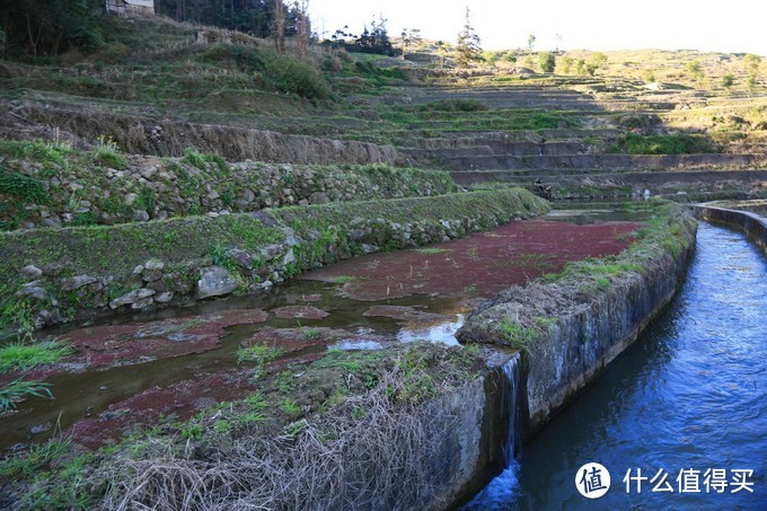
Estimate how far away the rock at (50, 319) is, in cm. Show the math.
Opposite edges: (34, 324), (64, 318)
Actual span ≈ 36.6 cm
Apparent span = √((64 − 34)² + (324 − 318)²) = 31 px
Focal length ≈ 480 px
Depth = focal length × actual span ÷ apparent span = 480 × 36.6 ÷ 31 = 566.7 cm
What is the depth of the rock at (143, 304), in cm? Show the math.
Opposite edges: (131, 308), (153, 299)
Actual span ≈ 32.1 cm
Apparent span = √((153 − 131)² + (308 − 299)²) = 24 px
Depth = focal length × actual span ÷ apparent span = 480 × 32.1 ÷ 24 = 642.0 cm
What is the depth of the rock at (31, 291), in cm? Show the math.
Opposite edges: (16, 292), (47, 298)
Actual span ≈ 37.7 cm
Apparent span = √((47 − 16)² + (298 − 292)²) = 32 px
Depth = focal length × actual span ÷ apparent span = 480 × 37.7 ÷ 32 = 565.5 cm
